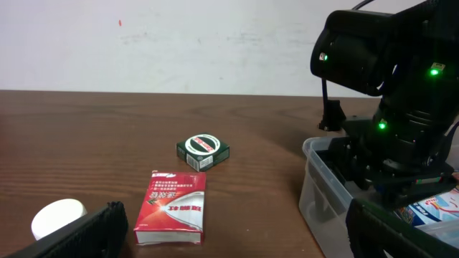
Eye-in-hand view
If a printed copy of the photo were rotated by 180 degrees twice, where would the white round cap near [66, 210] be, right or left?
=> left
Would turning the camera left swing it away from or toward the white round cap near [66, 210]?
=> toward
